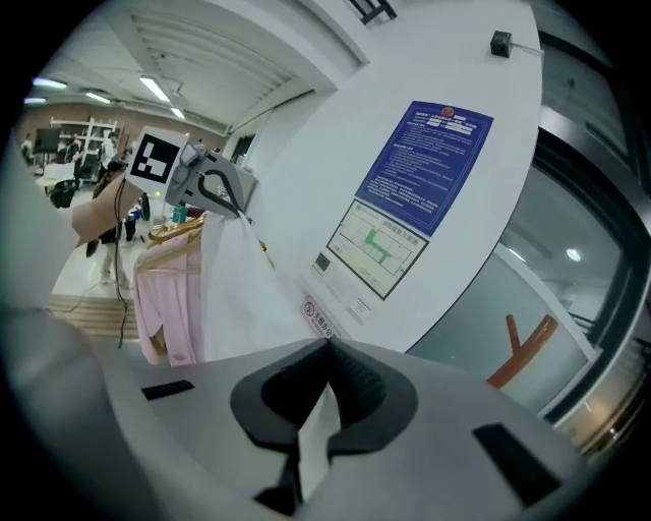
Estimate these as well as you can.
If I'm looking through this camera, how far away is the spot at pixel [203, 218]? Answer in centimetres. approx. 37.8cm
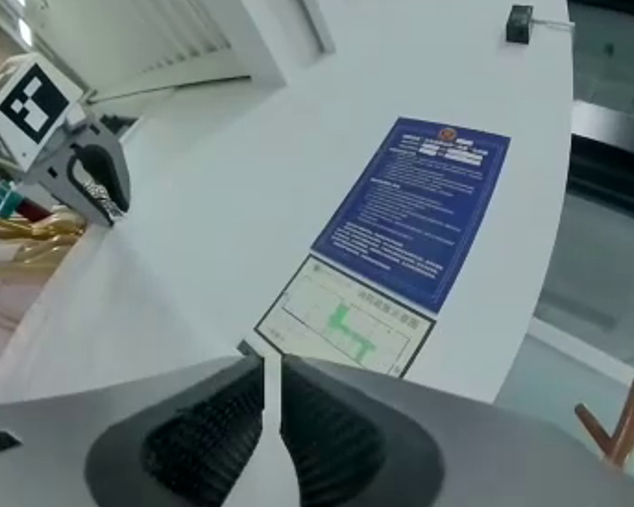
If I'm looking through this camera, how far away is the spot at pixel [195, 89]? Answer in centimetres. approx. 159.4cm
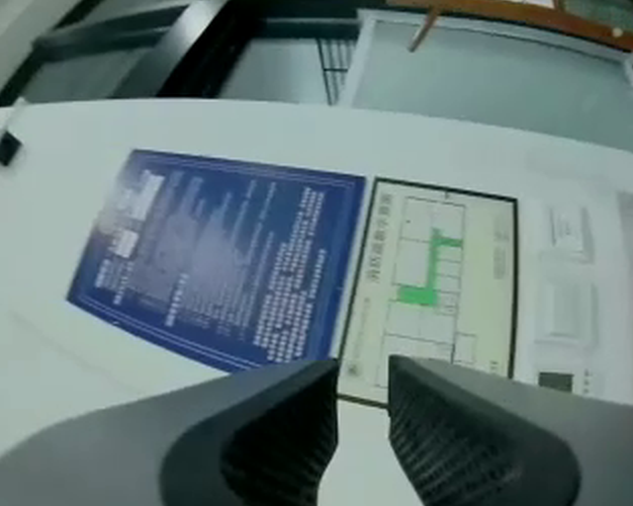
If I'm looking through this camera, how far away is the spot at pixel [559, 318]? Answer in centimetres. approx. 31.6cm
